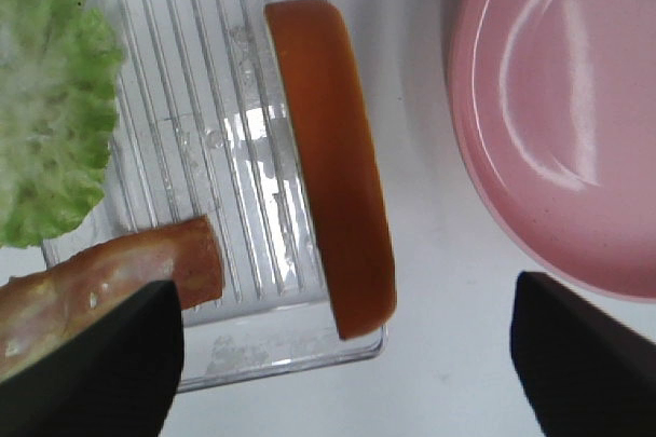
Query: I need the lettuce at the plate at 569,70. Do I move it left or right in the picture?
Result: right
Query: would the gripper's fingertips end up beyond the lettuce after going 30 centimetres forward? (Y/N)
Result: Y
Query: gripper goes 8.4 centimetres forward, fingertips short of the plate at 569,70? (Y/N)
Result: Y
